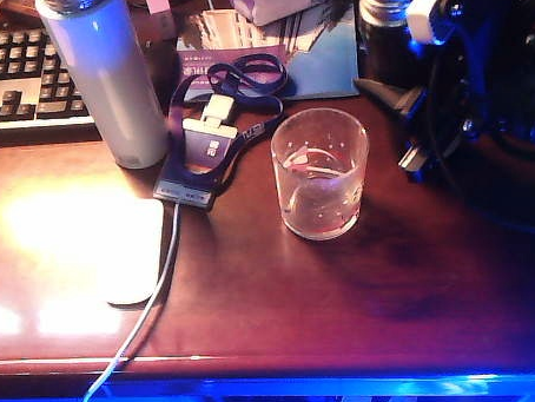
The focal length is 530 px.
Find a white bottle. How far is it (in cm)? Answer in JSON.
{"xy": [80, 6], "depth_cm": 41.0}
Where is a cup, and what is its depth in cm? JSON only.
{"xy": [319, 146], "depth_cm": 47.2}
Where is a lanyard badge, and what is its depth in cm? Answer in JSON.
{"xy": [206, 144], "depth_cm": 55.7}
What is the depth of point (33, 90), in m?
0.598
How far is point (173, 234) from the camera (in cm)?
51.0
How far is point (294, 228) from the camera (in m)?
0.492
